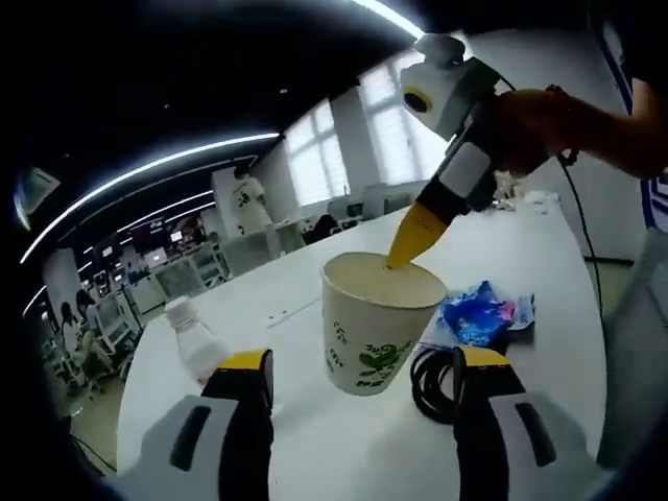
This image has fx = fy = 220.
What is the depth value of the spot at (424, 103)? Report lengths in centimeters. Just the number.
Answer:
14
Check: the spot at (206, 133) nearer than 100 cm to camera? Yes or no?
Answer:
no
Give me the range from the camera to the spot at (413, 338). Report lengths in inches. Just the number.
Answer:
4
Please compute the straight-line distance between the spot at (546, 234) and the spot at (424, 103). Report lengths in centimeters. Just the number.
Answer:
68
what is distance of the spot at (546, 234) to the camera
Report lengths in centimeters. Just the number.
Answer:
52
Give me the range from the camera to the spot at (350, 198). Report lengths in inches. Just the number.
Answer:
136
